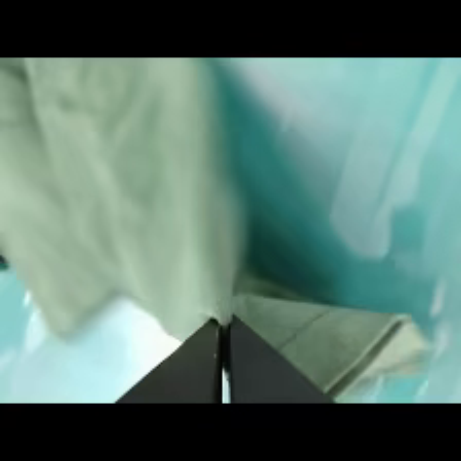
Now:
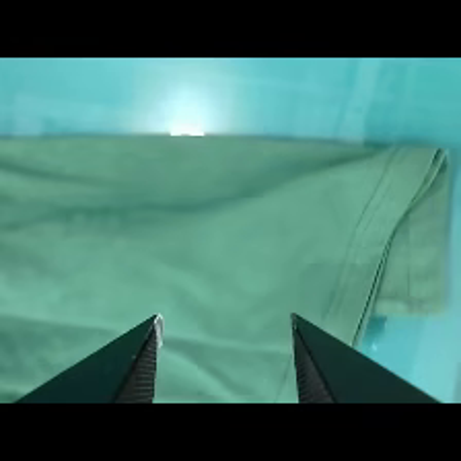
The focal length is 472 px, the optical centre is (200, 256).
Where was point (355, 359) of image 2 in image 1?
on the gripper
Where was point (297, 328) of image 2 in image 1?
on the gripper
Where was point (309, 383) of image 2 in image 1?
on the gripper
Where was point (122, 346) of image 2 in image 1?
on the gripper
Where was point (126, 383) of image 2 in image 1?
on the gripper
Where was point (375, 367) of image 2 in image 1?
on the gripper
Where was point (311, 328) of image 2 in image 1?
on the gripper
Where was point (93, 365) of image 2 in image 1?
on the gripper
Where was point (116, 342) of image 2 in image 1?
on the gripper
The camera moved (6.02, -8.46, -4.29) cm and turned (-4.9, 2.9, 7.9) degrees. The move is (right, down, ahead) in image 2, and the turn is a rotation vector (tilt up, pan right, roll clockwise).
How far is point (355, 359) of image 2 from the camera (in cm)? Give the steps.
Same point in image 1: it moves with the camera, so can't triangulate
Depth by eye ≈ 12.6 cm
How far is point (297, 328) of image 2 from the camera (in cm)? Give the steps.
Same point in image 1: it moves with the camera, so can't triangulate
Depth by eye ≈ 15.4 cm
